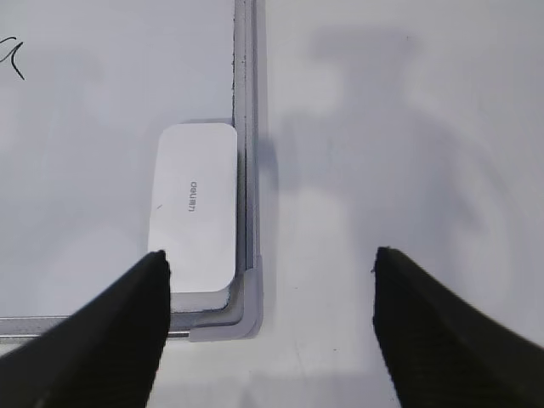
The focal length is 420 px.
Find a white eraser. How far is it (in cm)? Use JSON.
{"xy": [193, 203], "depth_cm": 30.0}
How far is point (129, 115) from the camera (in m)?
0.37
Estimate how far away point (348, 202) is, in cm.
34.3
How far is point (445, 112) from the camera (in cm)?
37.2
